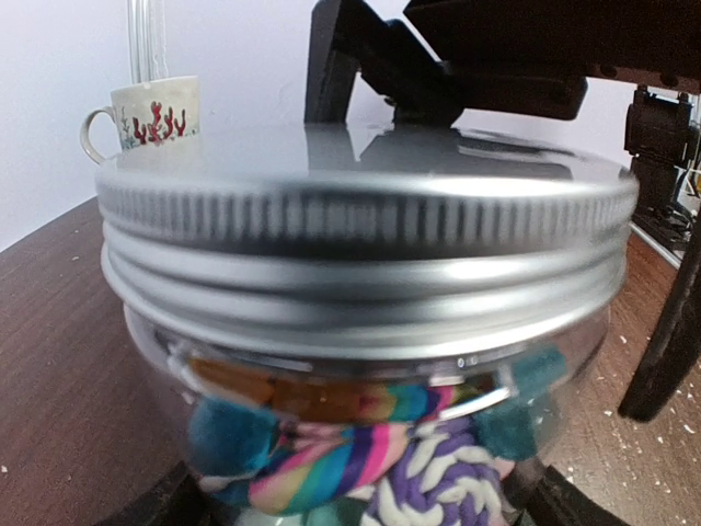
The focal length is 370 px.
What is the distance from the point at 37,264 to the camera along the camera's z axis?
0.846ft

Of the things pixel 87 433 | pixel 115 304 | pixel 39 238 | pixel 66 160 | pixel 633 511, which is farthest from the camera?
pixel 66 160

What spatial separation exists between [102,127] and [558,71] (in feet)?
2.109

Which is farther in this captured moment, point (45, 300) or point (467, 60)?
point (45, 300)

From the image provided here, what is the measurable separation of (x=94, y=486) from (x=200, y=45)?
0.666 metres

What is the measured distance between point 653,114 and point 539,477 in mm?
406

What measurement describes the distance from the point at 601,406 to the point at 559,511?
101 millimetres

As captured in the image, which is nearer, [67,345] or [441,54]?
[441,54]

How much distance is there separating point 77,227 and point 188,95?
0.204m

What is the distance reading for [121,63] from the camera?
479mm

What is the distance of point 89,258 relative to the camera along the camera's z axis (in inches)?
10.49

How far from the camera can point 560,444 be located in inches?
4.78

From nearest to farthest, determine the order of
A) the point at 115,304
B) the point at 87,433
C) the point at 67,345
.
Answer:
1. the point at 87,433
2. the point at 67,345
3. the point at 115,304

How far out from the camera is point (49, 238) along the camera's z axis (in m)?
0.314

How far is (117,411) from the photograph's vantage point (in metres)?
0.132

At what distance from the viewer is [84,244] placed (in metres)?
0.293

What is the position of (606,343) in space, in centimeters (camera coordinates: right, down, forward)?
(13.8, 3.9, 17.2)

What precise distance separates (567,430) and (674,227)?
1.176 ft

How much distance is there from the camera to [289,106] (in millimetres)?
562

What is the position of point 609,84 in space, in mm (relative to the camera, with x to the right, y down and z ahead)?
(409, -310, 454)

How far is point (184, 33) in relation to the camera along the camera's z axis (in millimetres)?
512

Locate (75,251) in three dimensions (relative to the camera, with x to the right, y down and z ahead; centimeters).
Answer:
(-27.2, -2.2, 28.0)

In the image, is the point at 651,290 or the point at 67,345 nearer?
the point at 67,345
